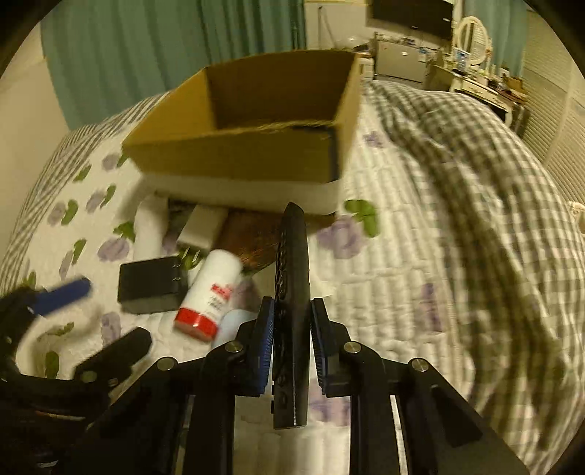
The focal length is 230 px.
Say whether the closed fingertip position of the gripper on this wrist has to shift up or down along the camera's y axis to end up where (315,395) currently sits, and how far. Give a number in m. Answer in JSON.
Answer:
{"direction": "down", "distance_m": 0.070}

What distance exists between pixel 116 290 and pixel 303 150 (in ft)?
0.726

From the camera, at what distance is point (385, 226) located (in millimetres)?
195

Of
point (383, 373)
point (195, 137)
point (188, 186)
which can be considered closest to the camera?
point (383, 373)

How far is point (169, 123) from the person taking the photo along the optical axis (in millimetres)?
219

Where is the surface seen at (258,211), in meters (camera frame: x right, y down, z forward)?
(-0.033, -0.034, 0.224)

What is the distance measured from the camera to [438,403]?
0.153 ft

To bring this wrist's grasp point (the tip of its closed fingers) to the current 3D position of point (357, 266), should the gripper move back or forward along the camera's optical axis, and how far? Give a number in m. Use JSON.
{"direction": "forward", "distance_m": 0.056}

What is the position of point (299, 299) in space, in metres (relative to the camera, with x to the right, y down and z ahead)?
(0.004, 0.026, 0.109)

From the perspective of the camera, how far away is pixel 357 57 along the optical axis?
0.579 feet

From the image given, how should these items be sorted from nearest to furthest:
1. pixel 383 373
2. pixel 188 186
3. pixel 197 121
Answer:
pixel 383 373, pixel 188 186, pixel 197 121

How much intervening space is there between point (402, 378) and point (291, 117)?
33.3cm

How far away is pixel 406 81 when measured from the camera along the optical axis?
120.0 centimetres

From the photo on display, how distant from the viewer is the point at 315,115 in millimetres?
282

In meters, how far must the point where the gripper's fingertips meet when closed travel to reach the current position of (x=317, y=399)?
0.074

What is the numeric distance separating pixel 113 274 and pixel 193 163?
0.152m

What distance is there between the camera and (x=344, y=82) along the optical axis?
22.2cm

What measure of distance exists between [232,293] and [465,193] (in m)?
0.236

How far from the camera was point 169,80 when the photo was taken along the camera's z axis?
3.604ft

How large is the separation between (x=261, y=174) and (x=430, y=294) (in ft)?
0.519

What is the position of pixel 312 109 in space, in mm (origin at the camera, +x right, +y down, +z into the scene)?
(29, -190, 274)

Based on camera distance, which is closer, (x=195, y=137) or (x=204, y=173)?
(x=195, y=137)

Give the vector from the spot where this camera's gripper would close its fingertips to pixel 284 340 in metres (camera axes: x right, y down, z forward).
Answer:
(-0.005, 0.008, -0.031)

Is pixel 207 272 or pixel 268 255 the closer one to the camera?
pixel 207 272

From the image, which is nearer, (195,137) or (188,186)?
(195,137)

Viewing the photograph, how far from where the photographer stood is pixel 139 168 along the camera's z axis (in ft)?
0.622

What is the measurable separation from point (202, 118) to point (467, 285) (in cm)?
37.5
